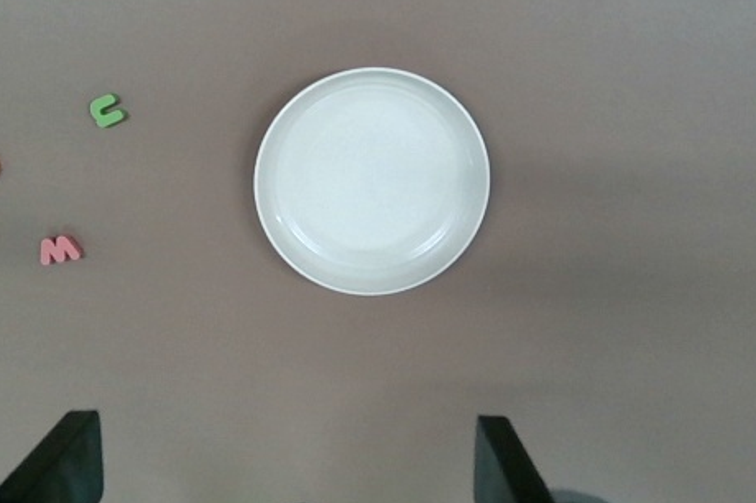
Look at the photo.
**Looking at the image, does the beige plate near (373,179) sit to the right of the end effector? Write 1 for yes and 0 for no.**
1

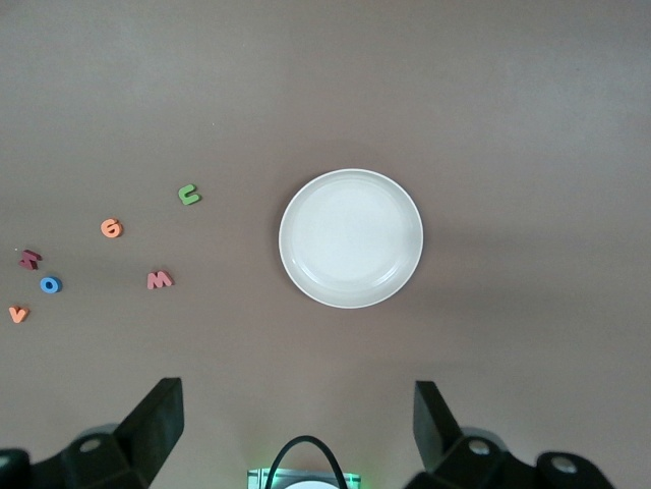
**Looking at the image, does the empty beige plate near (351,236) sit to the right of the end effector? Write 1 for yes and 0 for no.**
1

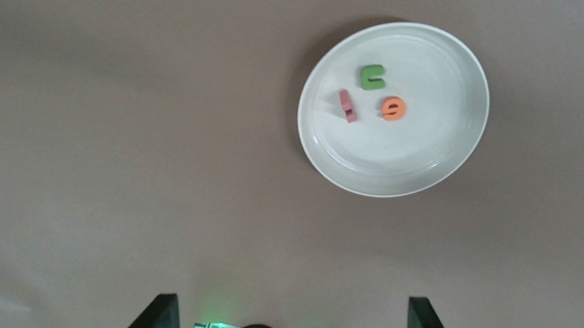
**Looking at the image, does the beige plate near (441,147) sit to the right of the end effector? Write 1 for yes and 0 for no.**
1

